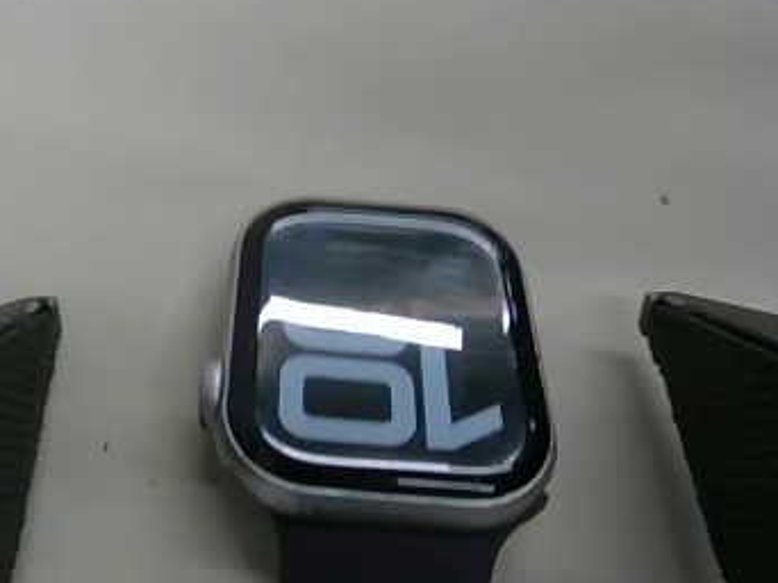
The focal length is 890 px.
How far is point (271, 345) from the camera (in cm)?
9.9
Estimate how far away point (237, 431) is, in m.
0.093
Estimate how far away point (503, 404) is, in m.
0.096
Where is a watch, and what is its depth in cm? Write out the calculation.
Position in the image: (371, 390)
Edges: (251, 494), (544, 494)
Size in the image = 544 − 251 = 293 px
Real size ≈ 3.1 cm
Distance from the camera = focal length × real size ÷ size in the image = 890 × 3.1 ÷ 293 = 9.4 cm
